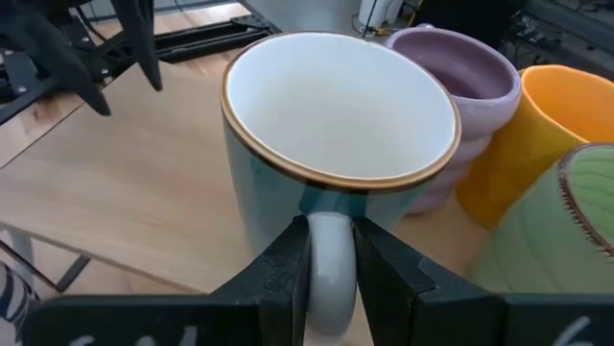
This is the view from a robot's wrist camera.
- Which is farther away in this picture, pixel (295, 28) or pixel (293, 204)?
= pixel (295, 28)
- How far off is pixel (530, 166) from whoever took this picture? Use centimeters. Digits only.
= 19.5
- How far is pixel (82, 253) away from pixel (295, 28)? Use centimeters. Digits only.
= 260.0
